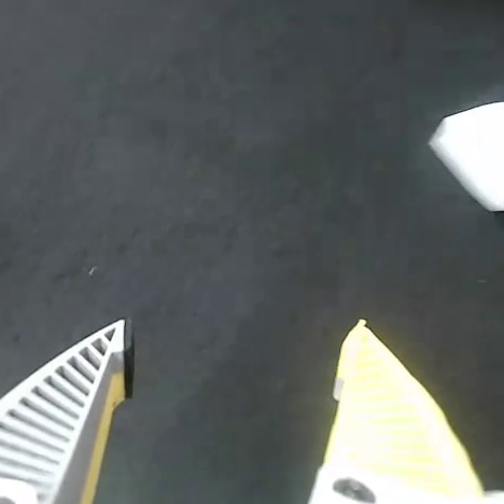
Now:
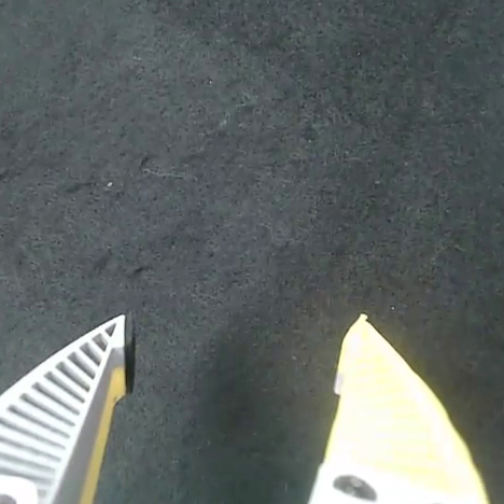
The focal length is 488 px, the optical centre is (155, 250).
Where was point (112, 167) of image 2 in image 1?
[93, 255]
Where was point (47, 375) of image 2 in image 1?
on the gripper
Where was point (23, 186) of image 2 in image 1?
[17, 276]
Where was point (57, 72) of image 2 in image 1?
[44, 178]
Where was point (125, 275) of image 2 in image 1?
hidden
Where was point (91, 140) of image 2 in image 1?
[74, 233]
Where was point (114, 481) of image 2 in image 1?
out of view
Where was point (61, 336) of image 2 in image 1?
hidden
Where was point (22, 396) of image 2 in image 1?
on the gripper
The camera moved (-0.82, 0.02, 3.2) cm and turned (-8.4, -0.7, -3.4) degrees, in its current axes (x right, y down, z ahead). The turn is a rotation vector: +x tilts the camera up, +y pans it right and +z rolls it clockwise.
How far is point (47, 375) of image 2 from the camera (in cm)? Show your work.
In image 1: it moves with the camera, so can't triangulate
Depth by eye ~ 10.2 cm
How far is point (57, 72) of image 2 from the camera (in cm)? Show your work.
In image 1: (44, 178)
Lens distortion: small
With the camera's turn undone = (44, 178) rotated by (8.4, 0.7, 3.4) degrees = (53, 96)
Shift in y = 96 - 72 = 24 px
Pixels from centre = 96 - 250 = -154 px
Depth = (focal length * move down - pixels from centre * move ahead) / shift = (488 * 0.02 - (-154) * 3.2) / 24 = (9.76 - (-492.8)) / 24 = 502.56 / 24 = 20.9 cm
